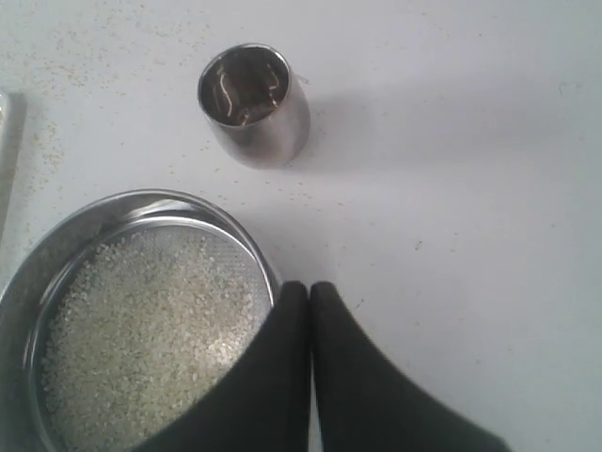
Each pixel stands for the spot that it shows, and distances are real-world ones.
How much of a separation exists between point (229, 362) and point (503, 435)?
0.574 ft

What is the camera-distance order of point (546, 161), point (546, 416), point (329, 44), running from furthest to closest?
point (329, 44) → point (546, 161) → point (546, 416)

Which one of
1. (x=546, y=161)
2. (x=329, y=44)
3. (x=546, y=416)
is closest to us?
(x=546, y=416)

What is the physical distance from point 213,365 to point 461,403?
161mm

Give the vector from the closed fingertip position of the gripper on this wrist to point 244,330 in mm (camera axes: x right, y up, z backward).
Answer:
(-40, -51, -201)

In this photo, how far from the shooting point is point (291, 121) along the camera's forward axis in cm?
31.8

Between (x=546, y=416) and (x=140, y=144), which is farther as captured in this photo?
(x=140, y=144)

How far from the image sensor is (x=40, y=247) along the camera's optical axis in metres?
0.331

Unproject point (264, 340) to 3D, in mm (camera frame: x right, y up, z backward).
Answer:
(-7, -25, -88)

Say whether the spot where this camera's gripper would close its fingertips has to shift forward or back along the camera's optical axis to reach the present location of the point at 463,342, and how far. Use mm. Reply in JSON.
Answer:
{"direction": "forward", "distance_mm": 177}

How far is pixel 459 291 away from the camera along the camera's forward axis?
0.308 metres

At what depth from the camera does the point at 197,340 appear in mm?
324

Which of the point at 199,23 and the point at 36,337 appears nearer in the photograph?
the point at 36,337

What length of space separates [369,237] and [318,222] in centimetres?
3.9

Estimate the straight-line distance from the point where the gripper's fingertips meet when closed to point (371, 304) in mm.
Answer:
204

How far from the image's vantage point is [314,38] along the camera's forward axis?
40.5 centimetres

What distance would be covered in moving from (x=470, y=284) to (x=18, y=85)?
0.448 metres

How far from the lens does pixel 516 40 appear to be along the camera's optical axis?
0.365 metres

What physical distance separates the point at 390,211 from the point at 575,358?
14.4cm

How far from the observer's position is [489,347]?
293mm

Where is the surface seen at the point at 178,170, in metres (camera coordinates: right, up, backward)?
(-0.101, 0.031, -0.385)

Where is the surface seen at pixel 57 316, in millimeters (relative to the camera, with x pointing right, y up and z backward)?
(-183, -82, -353)

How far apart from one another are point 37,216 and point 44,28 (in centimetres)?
20.9

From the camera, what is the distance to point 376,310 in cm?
31.4

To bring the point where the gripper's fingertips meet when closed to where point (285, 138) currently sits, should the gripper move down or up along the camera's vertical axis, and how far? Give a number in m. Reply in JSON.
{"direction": "up", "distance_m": 0.082}

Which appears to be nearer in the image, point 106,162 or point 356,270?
point 356,270

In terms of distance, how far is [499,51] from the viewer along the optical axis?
365mm
